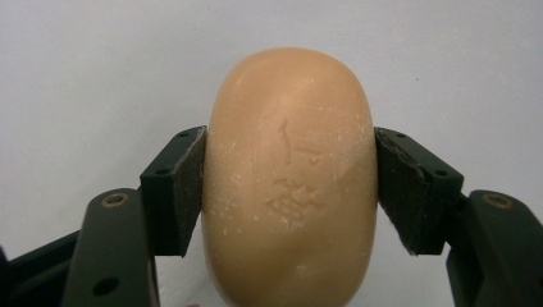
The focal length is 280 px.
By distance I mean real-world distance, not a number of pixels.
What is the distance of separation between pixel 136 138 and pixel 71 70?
0.061 metres

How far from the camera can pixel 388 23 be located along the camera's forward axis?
0.605ft

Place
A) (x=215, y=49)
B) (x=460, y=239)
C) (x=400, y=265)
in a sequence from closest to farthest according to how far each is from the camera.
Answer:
(x=460, y=239)
(x=400, y=265)
(x=215, y=49)

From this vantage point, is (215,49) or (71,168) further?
(215,49)

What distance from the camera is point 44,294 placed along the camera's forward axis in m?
0.063

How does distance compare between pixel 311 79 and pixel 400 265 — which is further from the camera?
pixel 400 265

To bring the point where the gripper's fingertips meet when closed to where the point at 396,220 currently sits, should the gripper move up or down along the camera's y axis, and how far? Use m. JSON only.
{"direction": "down", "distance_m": 0.025}

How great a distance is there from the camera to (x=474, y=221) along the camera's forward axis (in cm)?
6.4

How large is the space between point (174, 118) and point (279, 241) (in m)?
0.115

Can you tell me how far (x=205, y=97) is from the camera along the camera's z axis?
0.546ft

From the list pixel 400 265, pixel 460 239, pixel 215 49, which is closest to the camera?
pixel 460 239

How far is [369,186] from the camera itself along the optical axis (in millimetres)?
86

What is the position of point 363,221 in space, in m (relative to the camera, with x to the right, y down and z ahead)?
(0.027, 0.020, 0.081)

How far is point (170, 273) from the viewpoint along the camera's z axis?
142mm

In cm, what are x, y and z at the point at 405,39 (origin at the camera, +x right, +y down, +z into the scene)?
(8.8, -7.6, 18.2)

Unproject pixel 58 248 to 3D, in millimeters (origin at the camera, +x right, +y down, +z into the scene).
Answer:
(-51, 23, 66)

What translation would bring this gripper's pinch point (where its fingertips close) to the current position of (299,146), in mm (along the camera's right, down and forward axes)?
(3, 3, -29)

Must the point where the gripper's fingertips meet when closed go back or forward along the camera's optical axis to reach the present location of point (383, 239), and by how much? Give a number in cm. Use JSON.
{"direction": "forward", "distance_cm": 4.3}

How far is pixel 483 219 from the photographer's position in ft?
0.204

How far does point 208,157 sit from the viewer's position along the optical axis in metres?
0.087

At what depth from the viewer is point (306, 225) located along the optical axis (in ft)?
0.249

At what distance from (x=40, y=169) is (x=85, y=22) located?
96 mm

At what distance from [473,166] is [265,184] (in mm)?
149

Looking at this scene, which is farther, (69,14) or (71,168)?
(69,14)

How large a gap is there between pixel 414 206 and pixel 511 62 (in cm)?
17.6

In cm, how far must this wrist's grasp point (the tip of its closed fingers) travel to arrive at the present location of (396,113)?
9.6

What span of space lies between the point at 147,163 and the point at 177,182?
9.5 cm
